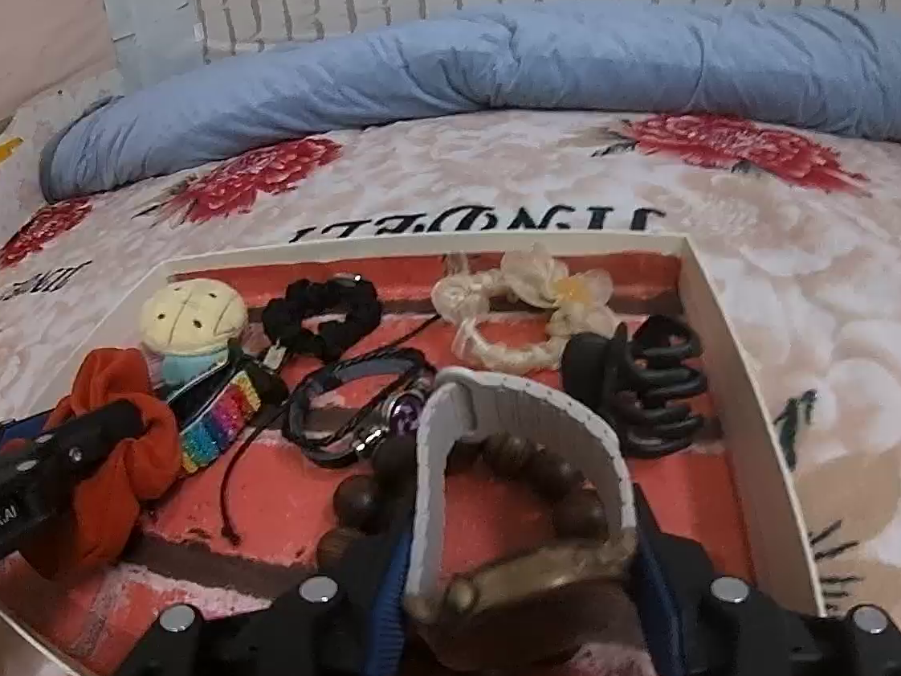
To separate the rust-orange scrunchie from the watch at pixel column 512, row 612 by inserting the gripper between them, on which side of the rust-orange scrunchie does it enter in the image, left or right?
right
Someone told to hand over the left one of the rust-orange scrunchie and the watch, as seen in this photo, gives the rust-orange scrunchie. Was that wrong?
no
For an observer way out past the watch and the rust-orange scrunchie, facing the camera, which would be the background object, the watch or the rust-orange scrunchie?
the watch
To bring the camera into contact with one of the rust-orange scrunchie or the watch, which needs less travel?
the watch
